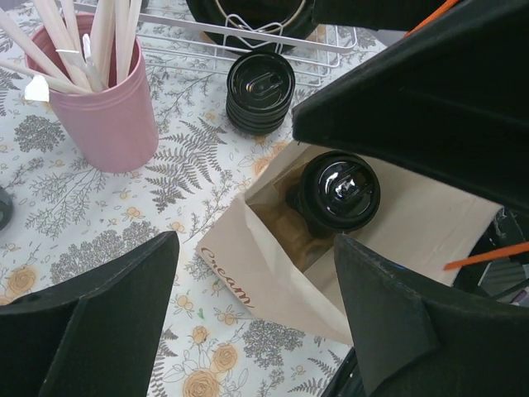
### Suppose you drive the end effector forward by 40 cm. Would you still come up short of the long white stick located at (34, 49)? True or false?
False.

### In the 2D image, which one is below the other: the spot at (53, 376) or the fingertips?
The spot at (53, 376).

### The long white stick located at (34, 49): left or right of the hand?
Left.

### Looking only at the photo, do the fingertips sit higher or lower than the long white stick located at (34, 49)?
Lower.

